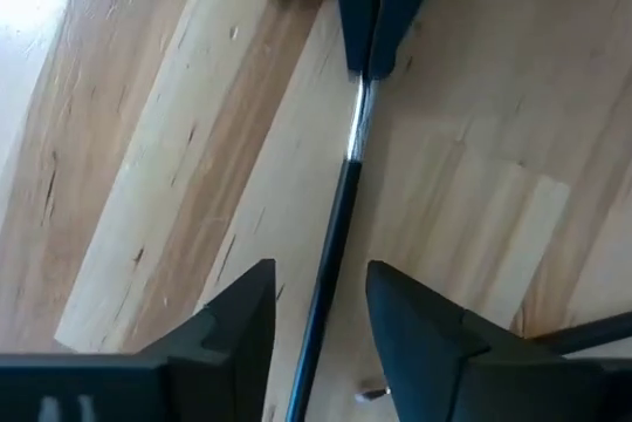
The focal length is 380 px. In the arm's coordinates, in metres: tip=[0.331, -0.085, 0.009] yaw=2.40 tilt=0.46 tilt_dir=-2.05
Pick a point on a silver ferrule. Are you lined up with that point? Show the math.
Silver ferrule: at (366, 86)
Going straight down, the gripper lands at: (328, 279)
Gap right in the picture ≈ 0.012 m
Gap up in the picture ≈ 0.056 m
Picture right, in the arm's axes = (cos(yaw), sin(yaw)) = (cos(2.40), sin(2.40)) = (-0.737, 0.675)
Picture up, in the arm's axes = (-sin(yaw), cos(yaw)) = (-0.675, -0.737)
Move = gap right × picture right + gap up × picture up = 0.012 × (-0.737, 0.675) + 0.056 × (-0.675, -0.737) = (-0.047, -0.033) m
New position = tip + move = (0.331, -0.085) + (-0.047, -0.033) = (0.284, -0.118) m
Length of the move = √((-0.047)² + (-0.033)²) = 0.057 m
Lined up (within 0.02 m)? 0.057 ≥ 0.02, so no
